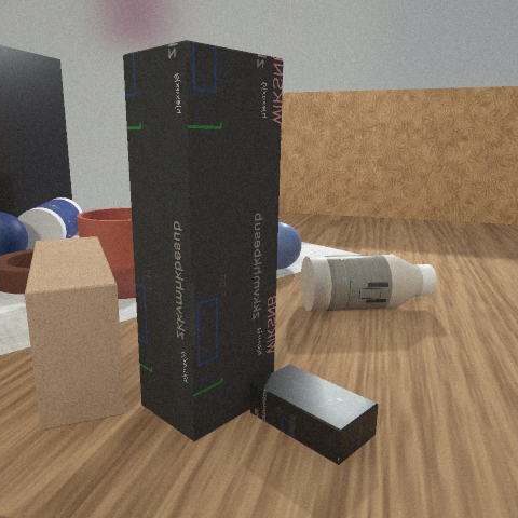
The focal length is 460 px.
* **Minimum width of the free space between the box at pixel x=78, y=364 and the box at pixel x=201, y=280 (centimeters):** 1.0
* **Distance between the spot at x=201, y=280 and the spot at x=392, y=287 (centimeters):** 24.0
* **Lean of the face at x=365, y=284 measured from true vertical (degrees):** 14
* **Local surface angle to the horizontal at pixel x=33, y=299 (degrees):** 89
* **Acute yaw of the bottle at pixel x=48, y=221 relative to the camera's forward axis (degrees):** 9
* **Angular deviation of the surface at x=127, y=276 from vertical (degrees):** 5
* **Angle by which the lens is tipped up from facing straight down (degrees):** 75
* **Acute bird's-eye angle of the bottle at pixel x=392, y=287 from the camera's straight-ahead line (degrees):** 81
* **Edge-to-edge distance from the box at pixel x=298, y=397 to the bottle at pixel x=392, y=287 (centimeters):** 12.5
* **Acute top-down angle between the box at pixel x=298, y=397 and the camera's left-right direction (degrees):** 43
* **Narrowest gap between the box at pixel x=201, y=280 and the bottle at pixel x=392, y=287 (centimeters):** 12.1
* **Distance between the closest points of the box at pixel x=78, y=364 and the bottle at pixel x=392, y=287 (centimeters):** 17.5
